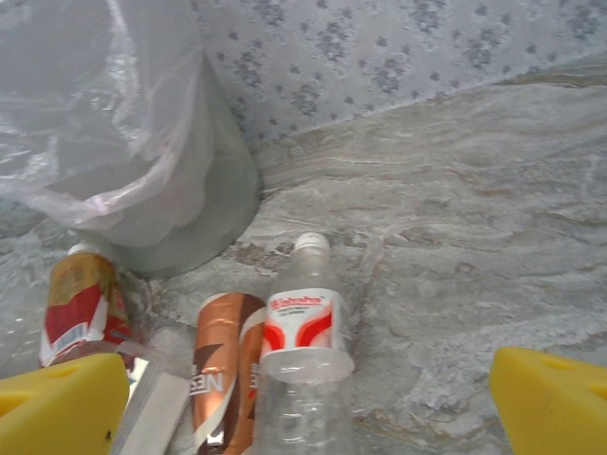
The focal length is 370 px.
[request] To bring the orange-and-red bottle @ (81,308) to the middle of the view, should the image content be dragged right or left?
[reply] Right
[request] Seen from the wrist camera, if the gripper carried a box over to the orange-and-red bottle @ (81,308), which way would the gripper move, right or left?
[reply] Left
